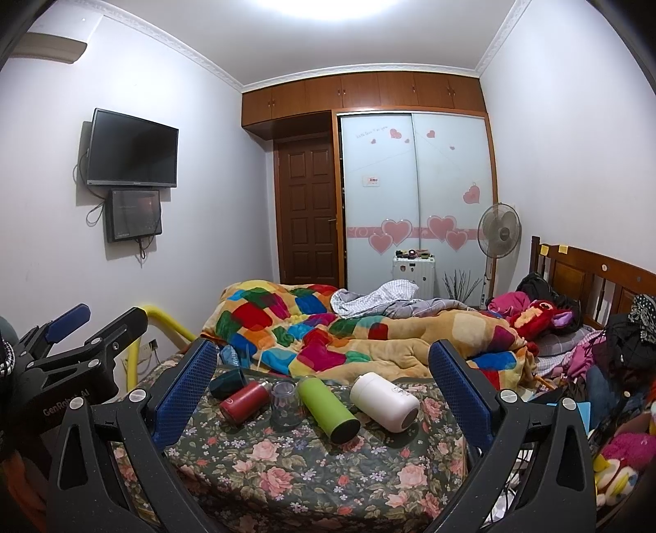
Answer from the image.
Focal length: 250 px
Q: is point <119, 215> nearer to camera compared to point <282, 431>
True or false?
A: False
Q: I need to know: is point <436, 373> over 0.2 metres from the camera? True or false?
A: False
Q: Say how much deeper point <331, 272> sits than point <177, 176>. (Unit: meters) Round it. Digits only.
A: 1.5
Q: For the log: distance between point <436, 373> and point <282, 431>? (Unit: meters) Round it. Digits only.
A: 0.5
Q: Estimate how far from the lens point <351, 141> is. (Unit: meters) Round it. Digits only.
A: 2.2
